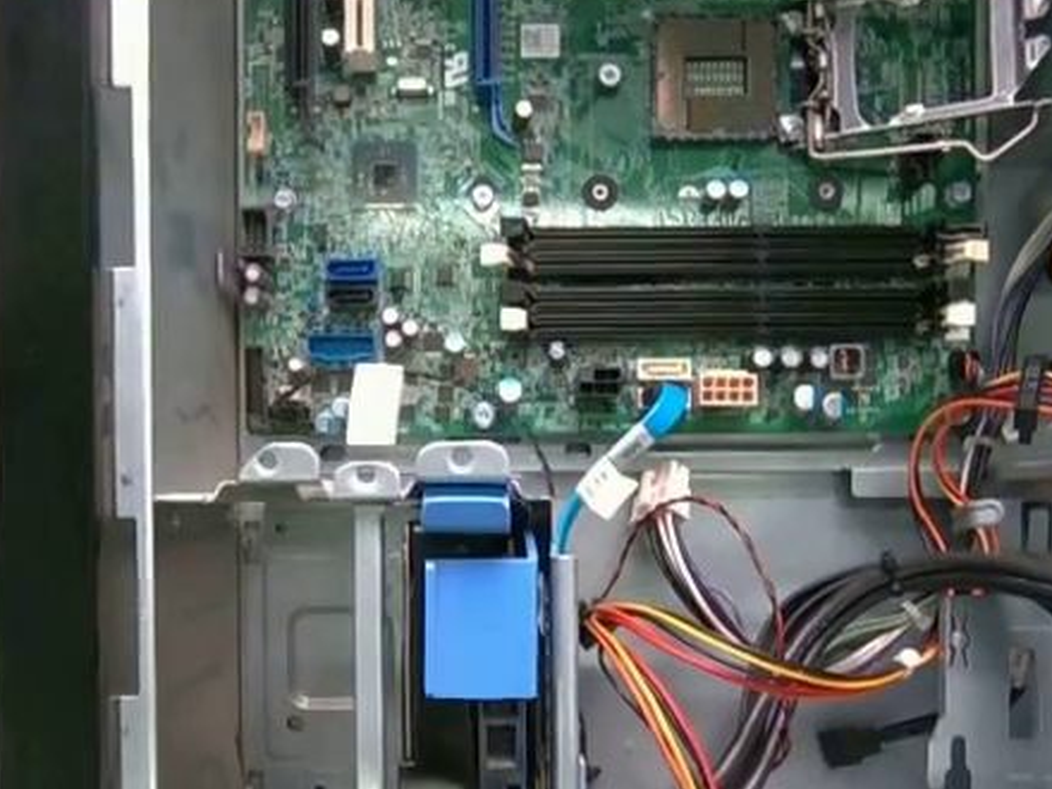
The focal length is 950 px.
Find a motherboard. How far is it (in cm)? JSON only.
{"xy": [536, 190], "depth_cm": 31.4}
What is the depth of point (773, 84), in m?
0.310
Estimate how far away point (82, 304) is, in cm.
16.2
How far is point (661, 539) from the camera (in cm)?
30.7
